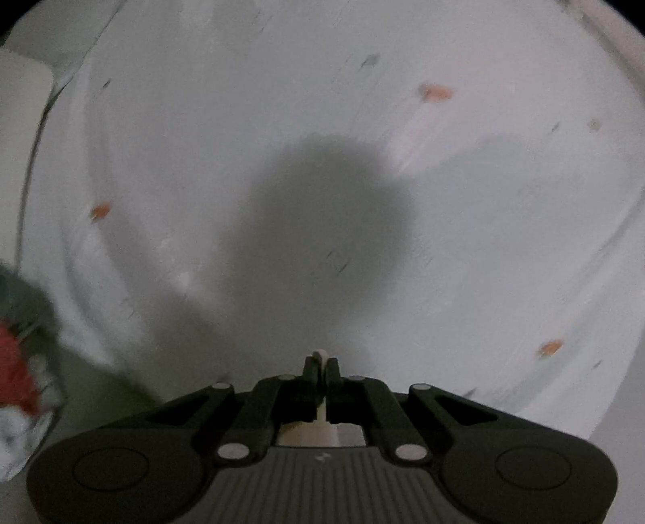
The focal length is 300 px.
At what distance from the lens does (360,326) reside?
17.13 inches

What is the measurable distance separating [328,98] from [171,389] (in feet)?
1.84

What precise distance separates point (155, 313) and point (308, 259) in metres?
0.28

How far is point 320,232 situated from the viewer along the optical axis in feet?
1.36

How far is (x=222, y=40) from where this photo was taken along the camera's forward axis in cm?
36.0

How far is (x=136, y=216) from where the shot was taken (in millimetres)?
428

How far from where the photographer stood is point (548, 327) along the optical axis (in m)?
0.43

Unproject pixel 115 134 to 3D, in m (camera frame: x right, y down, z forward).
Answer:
(-0.390, -0.280, 0.401)

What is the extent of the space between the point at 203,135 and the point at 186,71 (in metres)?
0.14

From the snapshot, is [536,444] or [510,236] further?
[510,236]

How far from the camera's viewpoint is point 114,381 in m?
0.46

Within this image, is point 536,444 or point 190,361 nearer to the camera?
point 536,444

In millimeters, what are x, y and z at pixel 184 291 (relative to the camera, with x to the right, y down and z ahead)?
(-229, 8, 444)

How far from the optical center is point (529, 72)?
13.63 inches

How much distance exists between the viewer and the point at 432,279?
418mm

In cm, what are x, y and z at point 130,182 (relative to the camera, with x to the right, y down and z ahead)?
(-34.0, -17.9, 41.8)

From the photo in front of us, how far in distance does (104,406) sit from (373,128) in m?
0.64

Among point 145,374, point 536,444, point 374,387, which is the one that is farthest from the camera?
point 145,374

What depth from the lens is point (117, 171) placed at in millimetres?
414

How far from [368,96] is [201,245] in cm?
33.7

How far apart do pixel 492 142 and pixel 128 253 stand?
0.63 meters

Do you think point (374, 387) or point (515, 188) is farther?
point (515, 188)

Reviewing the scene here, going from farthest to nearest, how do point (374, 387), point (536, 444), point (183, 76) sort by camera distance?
1. point (183, 76)
2. point (374, 387)
3. point (536, 444)
